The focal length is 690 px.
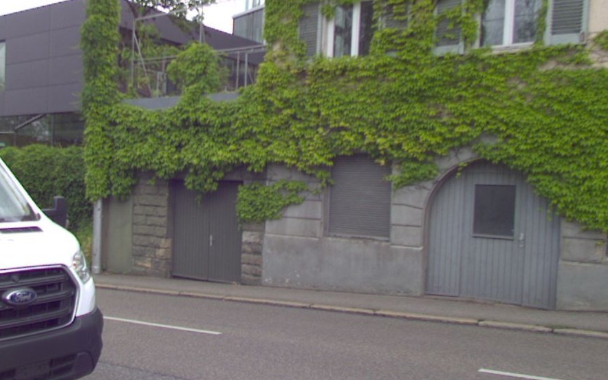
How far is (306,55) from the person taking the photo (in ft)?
42.4

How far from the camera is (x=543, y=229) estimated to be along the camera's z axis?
1112 cm

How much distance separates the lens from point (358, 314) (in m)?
10.5

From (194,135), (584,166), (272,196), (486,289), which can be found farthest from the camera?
(194,135)

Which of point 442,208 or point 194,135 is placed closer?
point 442,208

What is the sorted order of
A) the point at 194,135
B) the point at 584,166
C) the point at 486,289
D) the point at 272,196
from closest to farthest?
the point at 584,166 → the point at 486,289 → the point at 272,196 → the point at 194,135

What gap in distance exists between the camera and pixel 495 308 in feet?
35.7

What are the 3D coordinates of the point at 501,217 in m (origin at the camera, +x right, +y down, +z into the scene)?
(2.99, 0.42, 11.47)

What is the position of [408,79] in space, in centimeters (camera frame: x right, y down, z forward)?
(165, -177, 1188)

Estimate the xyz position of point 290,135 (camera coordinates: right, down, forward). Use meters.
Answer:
(-0.27, -0.98, 12.94)

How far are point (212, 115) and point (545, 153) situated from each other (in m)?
5.98

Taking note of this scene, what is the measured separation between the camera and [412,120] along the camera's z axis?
38.6 feet

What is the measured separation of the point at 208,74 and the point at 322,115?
307cm

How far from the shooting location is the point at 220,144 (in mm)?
13588

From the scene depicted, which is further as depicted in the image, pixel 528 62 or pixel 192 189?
pixel 192 189

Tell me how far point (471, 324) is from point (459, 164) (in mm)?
2789

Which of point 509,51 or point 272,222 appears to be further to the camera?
point 272,222

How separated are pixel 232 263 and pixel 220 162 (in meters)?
2.05

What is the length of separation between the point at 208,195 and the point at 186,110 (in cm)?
179

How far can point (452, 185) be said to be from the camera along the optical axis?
38.8 feet

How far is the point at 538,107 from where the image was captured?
10923 mm

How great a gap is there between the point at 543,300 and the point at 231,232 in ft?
19.2

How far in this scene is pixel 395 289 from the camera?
39.2 feet
